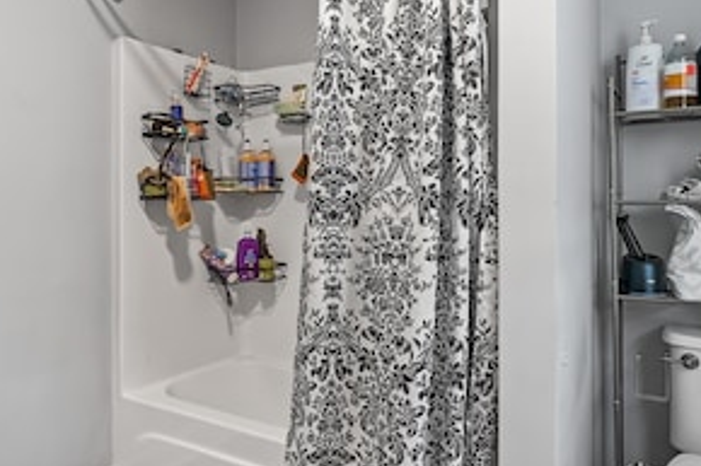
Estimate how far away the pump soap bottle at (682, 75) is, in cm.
184.2
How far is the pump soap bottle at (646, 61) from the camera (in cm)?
190.2
